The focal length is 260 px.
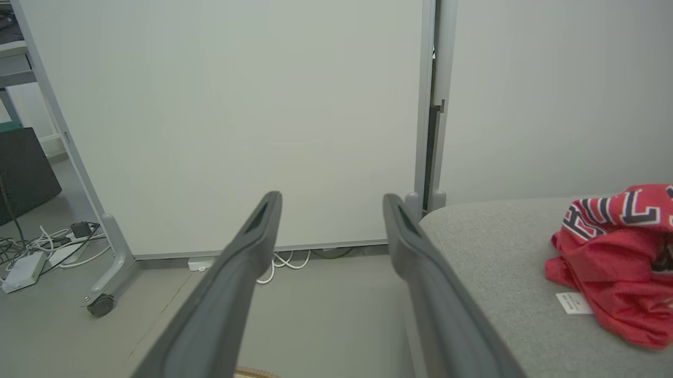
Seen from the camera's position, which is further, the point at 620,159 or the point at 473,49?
the point at 620,159

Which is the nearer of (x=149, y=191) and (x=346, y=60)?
(x=346, y=60)

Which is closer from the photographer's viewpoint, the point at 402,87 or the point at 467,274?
the point at 467,274

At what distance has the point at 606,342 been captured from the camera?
0.20 metres

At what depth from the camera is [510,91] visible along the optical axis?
2.071 ft

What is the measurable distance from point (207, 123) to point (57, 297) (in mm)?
806

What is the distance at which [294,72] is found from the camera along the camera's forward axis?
0.62m

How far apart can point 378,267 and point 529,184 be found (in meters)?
0.52

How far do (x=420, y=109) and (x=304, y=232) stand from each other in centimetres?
49.4

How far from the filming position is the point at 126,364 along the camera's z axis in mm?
587

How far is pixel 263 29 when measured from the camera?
0.58 meters

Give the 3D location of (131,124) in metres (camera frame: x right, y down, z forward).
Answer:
(-0.546, -0.171, 0.673)

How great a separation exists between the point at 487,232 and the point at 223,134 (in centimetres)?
64.3

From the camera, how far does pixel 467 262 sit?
33.9 centimetres

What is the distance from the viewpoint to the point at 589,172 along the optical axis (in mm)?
709

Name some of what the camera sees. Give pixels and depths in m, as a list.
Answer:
- grey seat [500, 263]: 0.316 m

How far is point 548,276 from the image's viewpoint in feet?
0.89

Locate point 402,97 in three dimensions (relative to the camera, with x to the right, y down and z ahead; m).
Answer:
(0.171, -0.228, 0.647)
